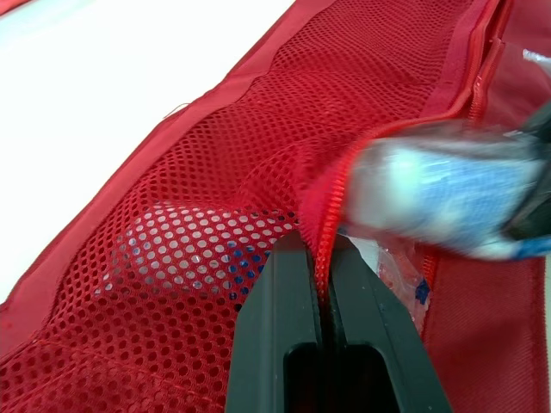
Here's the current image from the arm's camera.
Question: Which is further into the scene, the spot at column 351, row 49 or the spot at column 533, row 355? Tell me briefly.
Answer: The spot at column 351, row 49, I'd say.

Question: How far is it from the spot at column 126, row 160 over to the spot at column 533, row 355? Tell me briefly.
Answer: About 17.6 centimeters apart.

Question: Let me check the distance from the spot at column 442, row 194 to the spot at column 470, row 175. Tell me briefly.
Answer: My estimate is 1.0 centimeters.

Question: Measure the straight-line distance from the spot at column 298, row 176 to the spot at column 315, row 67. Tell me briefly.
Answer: Somewhere around 9.9 centimeters.

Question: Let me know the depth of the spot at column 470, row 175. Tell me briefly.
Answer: That's 9.9 centimeters.

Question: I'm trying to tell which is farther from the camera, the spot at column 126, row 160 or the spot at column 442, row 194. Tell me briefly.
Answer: That would be the spot at column 126, row 160.

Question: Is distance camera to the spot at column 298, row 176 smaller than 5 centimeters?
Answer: No.

